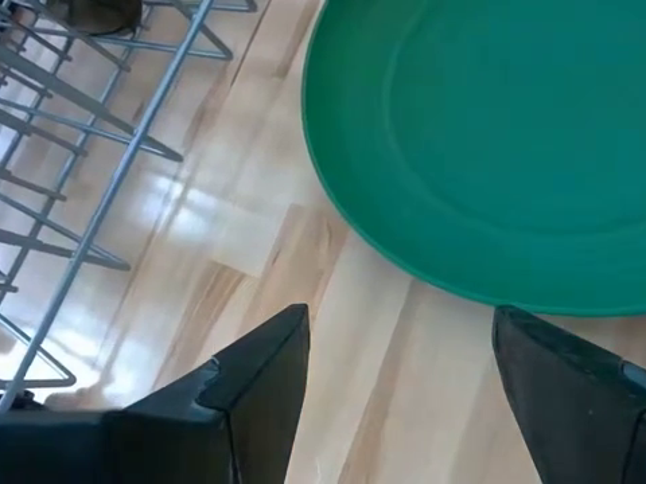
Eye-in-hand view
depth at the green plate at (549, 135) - 20.5 centimetres
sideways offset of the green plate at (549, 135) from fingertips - right by 7.7 centimetres
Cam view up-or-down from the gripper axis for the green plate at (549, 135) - up
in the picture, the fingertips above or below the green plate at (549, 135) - below
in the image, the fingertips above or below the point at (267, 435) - above
